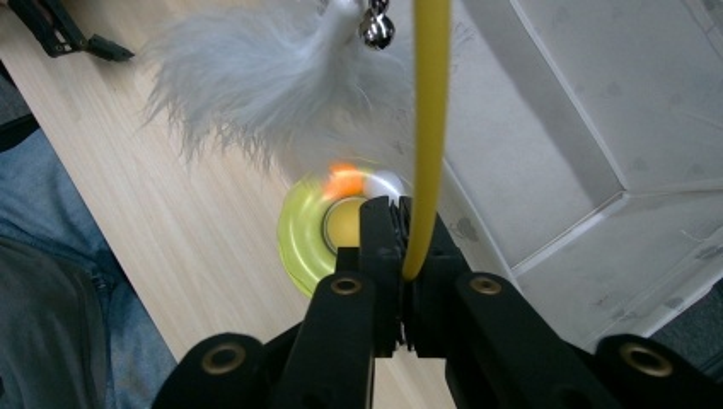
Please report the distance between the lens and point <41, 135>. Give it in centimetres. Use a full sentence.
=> From where the picture was taken, point <41, 135> is about 42.3 cm away.
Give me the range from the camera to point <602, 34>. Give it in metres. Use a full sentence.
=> Point <602, 34> is at a depth of 0.393 m.
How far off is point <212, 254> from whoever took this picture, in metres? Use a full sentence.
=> Point <212, 254> is at a depth of 0.402 m.
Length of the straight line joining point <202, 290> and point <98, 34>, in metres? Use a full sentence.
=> Measured point to point, point <202, 290> and point <98, 34> are 0.288 m apart.
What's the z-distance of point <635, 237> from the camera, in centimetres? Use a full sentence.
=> Looking through the camera, point <635, 237> is about 35.8 cm away.
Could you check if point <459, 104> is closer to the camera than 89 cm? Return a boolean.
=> True
